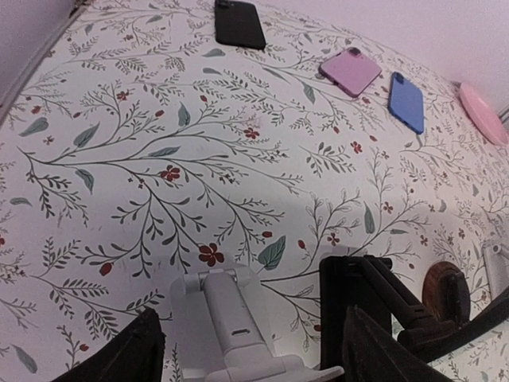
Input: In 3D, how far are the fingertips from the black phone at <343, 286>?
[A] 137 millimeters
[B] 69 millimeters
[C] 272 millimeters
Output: A
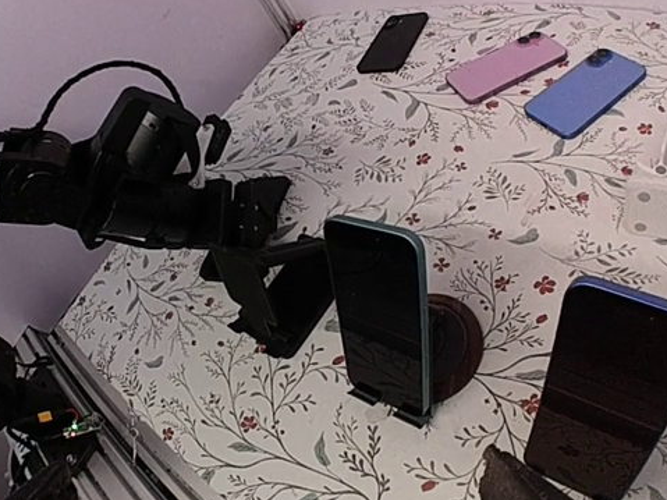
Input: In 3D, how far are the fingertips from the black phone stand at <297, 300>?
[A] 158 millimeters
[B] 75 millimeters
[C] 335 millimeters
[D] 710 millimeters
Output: C
